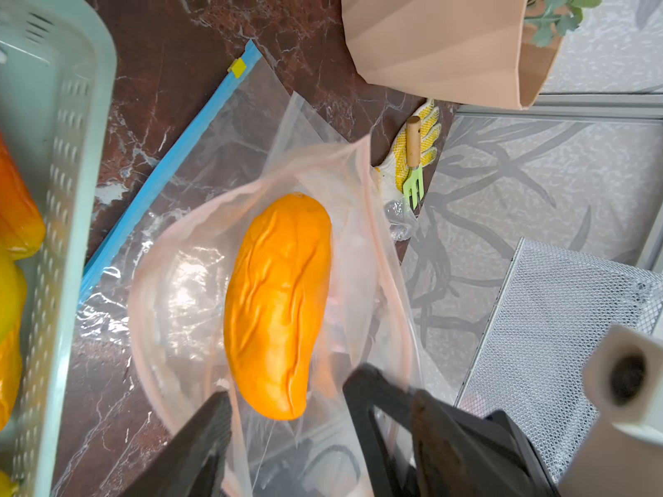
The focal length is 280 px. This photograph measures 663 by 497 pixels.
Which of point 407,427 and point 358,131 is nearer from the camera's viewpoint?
point 407,427

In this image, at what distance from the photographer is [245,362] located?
158mm

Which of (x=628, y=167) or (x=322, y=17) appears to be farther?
(x=628, y=167)

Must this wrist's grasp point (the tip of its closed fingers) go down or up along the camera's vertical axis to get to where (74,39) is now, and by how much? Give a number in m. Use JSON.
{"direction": "up", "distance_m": 0.137}

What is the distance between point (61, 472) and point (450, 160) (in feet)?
2.60

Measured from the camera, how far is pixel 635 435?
103mm

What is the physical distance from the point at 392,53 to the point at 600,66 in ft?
1.44

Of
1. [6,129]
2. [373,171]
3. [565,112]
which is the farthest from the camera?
[565,112]

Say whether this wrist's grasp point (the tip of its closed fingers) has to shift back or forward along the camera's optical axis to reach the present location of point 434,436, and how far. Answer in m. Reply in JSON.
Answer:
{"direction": "back", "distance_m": 0.019}

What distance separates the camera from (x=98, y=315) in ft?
0.70

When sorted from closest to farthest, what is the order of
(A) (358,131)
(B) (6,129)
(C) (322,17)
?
(B) (6,129) → (C) (322,17) → (A) (358,131)

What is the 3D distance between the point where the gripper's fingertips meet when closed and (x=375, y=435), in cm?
5.5

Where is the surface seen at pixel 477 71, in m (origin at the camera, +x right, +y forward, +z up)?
(0.126, 0.246, 0.143)

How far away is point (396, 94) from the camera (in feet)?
1.42

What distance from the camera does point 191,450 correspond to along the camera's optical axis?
0.07m

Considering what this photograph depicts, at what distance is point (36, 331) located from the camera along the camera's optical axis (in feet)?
0.52

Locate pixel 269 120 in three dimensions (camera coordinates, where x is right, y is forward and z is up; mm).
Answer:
(-62, 275, 120)

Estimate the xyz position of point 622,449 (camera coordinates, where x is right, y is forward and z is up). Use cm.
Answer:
(10.9, 11.0, -7.1)

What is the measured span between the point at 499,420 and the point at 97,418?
31.2cm

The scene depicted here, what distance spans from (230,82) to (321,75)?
0.12 m

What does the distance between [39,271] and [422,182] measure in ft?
1.85

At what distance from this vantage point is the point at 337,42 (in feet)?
1.03

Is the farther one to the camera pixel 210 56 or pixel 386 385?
pixel 210 56

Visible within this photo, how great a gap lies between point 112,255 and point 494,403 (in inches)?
26.53

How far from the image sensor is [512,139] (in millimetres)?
625

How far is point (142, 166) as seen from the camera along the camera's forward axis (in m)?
0.21

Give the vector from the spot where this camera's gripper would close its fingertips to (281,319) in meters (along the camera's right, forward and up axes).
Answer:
(-0.024, 0.064, 0.012)
